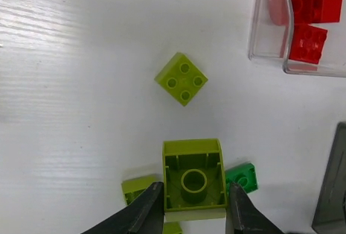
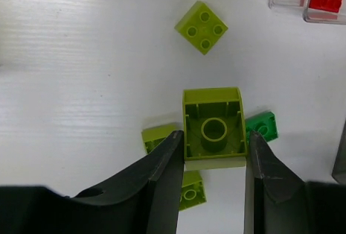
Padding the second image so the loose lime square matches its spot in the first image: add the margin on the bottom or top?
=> Top
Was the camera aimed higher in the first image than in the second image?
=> Yes
